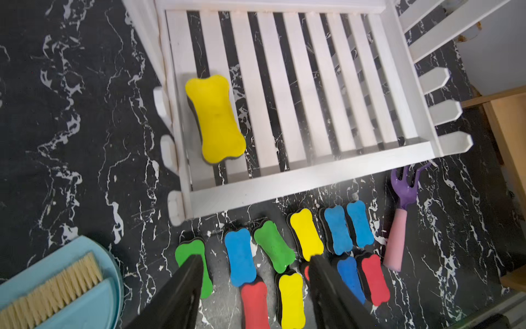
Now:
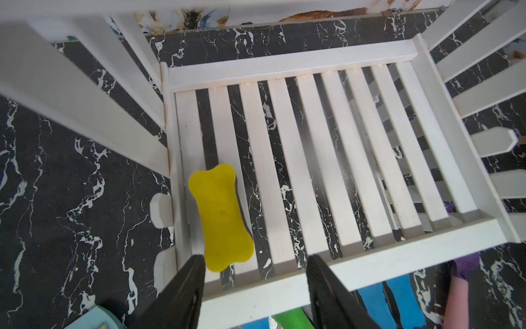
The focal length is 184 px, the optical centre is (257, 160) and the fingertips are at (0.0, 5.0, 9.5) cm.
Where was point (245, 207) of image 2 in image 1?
[236, 118]
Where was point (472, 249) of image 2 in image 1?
[410, 161]
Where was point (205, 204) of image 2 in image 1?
[201, 106]
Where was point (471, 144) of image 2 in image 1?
[418, 83]
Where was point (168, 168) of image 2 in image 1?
[165, 74]
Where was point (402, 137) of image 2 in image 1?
[370, 85]
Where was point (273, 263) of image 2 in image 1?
[260, 167]
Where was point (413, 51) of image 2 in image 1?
[383, 4]
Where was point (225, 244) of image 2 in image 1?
[220, 140]
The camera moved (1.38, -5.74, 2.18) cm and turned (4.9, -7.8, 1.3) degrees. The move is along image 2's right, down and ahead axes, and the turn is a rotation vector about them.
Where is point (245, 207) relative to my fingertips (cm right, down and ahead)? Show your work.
Match in image 1: (236, 118)
Lens distortion: small, but non-square pixels can throw off triangulation
Depth by eye ≈ 15.7 cm
Right of the camera ≈ -1.0 cm
Down from the camera ≈ 3.7 cm
From the fingertips = (right, down, depth) − fingertips = (-1.0, 3.7, 15.7) − (0.0, 5.0, 9.5) = (-1.0, -1.3, 6.2) cm
Between the fingers? no
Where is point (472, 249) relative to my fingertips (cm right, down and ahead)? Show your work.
Match in image 1: (410, 161)
Lens distortion: small
With the camera's turn undone = (410, 161) rotated by (-4.9, 7.8, -1.3) degrees = (459, 174)
Disparity in y = 174 − 249 = -75 px
Pixels from centre = 174 − 160 = 14 px
Depth = (focal length × move down − pixels from centre × move ahead) ÷ disparity = (184 × (-5.74) − 14 × 2.18) ÷ (-75) = (-1056.16 − 30.52) ÷ (-75) = -1086.68 ÷ (-75) = 14.5 cm
Right of the camera ≈ 17.0 cm
Down from the camera ≈ 6.5 cm
From the fingertips = (right, down, depth) − fingertips = (17.0, 6.5, 14.5) − (0.0, 5.0, 9.5) = (17.0, 1.5, 5.0) cm
Between the fingers? no
